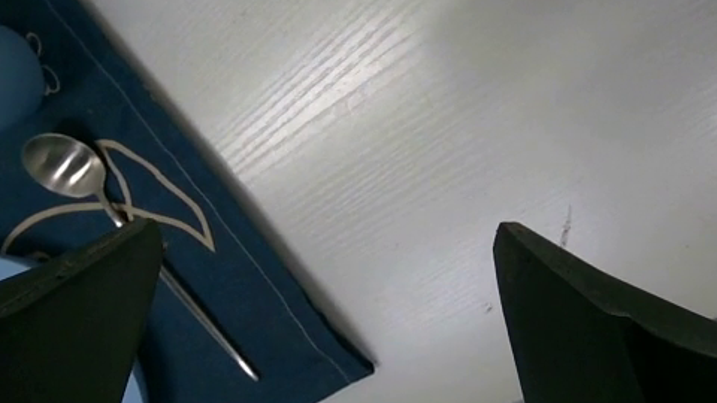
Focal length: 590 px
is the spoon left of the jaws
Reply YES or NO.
YES.
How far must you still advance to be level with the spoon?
5.8in.
